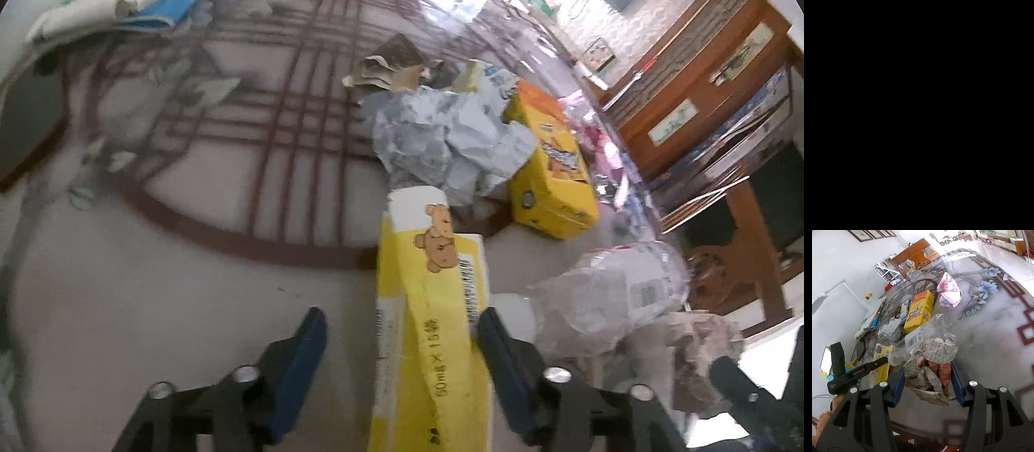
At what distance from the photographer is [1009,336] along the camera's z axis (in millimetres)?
132

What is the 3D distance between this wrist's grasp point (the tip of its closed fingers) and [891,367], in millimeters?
174

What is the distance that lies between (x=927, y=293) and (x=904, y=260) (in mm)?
619

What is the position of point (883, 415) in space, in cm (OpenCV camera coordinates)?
(-2.4, 4.4, 4.7)

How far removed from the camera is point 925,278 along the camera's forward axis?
0.446 metres

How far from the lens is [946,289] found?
0.240m

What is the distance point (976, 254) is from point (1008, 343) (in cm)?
45.4

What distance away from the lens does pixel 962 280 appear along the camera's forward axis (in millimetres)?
275

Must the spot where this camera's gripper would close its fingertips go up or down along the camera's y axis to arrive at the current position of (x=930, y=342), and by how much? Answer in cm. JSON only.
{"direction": "up", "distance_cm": 3.0}

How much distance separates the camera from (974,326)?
0.187 m

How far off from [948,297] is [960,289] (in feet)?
0.262

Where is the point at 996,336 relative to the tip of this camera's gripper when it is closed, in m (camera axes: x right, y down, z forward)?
(0.119, -0.038, 0.018)

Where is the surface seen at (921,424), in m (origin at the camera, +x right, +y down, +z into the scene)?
(-0.006, 0.157, 0.151)

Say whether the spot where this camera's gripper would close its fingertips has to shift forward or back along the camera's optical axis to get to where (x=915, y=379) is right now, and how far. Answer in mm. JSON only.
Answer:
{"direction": "back", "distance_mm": 25}

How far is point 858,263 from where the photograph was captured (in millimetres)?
752

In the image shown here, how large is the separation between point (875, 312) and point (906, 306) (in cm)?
34.8

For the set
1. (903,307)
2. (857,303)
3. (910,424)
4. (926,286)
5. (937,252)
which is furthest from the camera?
(857,303)

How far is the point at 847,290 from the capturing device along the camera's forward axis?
62.3 cm

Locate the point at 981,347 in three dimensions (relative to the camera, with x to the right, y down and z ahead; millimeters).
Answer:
(99, 12, 160)

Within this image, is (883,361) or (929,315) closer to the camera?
(883,361)

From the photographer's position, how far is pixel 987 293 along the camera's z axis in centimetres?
19.7

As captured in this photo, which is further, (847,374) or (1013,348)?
(847,374)

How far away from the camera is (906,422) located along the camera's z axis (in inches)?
6.61

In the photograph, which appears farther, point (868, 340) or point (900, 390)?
point (868, 340)

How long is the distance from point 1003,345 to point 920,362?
13.8 centimetres

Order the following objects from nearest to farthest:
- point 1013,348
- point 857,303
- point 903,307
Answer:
point 1013,348, point 903,307, point 857,303

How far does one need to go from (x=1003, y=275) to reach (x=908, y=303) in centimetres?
30.5
